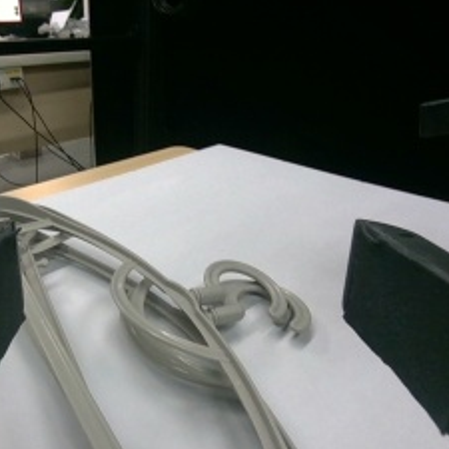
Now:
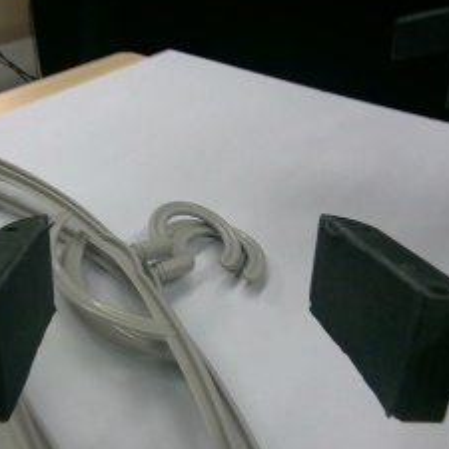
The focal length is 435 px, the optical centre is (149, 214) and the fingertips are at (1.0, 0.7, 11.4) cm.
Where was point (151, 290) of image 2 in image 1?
[207, 323]
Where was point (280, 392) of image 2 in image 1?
[328, 430]
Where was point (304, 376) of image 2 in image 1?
[351, 418]
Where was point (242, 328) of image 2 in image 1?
[291, 373]
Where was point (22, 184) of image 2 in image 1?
[93, 239]
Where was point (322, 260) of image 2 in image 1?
[357, 267]
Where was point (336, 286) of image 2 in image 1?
[375, 294]
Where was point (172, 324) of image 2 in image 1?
[227, 352]
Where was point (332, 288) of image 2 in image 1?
[370, 296]
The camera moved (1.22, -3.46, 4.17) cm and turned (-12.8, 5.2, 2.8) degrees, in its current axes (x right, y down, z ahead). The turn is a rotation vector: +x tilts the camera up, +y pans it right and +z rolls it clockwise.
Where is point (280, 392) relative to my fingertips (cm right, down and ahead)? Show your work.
Match in image 1: (328, 430)
Lens distortion: small
With the camera's turn undone = (328, 430) rotated by (12.8, -5.2, -2.8) degrees = (279, 308)
Parallax in y = 308 − 392 = -84 px
Pixels from centre = 308 − 214 = 94 px
Depth = (focal length × move down − pixels from centre × move ahead) ÷ parallax = (435 × (-3.46) − 94 × 4.17) ÷ (-84) = (-1505.1 − 391.98) ÷ (-84) = -1897.08 ÷ (-84) = 22.6 cm
Right of the camera = (x − centre x) × depth ÷ focal length = (280 − 149) × 22.6 ÷ 435 = 6.8 cm
Down from the camera = (y − centre y) × depth ÷ focal length = (392 − 214) × 22.6 ÷ 435 = 9.2 cm
Offset = (right, down, depth) − fingertips = (6.8, 9.2, 22.6) − (1.0, 0.7, 11.4) = (5.8, 8.5, 11.2) cm
Would the fingertips close on that exact spot? no
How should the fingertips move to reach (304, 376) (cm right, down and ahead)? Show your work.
Match in image 1: (351, 418)
Lens distortion: small
With the camera's turn undone = (351, 418) rotated by (12.8, -5.2, -2.8) degrees = (299, 296)
Parallax in y = 296 − 376 = -80 px
Pixels from centre = 296 − 214 = 82 px
Depth = (focal length × move down − pixels from centre × move ahead) ÷ parallax = (435 × (-3.46) − 82 × 4.17) ÷ (-80) = (-1505.1 − 341.94) ÷ (-80) = -1847.04 ÷ (-80) = 23.1 cm
Right of the camera = (x − centre x) × depth ÷ focal length = (304 − 149) × 23.1 ÷ 435 = 8.2 cm
Down from the camera = (y − centre y) × depth ÷ focal length = (376 − 214) × 23.1 ÷ 435 = 8.6 cm
Offset = (right, down, depth) − fingertips = (8.2, 8.6, 23.1) − (1.0, 0.7, 11.4) = (7.2, 7.9, 11.7) cm
Would the fingertips close on that exact spot? no
